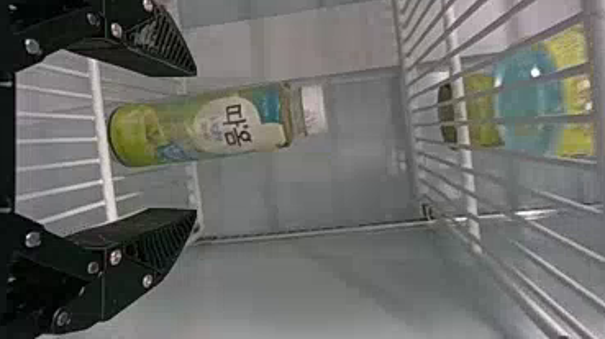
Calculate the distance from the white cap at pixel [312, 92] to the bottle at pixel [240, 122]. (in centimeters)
That's roughly 6.1 cm.
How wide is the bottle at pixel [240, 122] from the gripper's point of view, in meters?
Somewhere near 0.054 m.
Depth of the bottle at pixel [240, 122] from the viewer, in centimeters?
Somewhere near 27.9 cm.
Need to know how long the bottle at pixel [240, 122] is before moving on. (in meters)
It's 0.176 m long.
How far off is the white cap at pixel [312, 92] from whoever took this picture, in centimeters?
28.4 cm.
